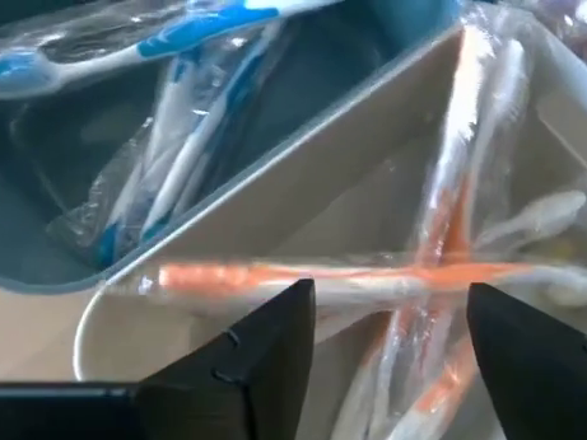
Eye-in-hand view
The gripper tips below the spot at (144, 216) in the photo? Yes.
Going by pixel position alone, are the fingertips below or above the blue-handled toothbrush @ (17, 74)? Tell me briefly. The fingertips appear below the blue-handled toothbrush @ (17, 74) in the camera image.
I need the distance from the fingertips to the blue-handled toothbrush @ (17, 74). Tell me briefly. Close to 16.8 centimeters.
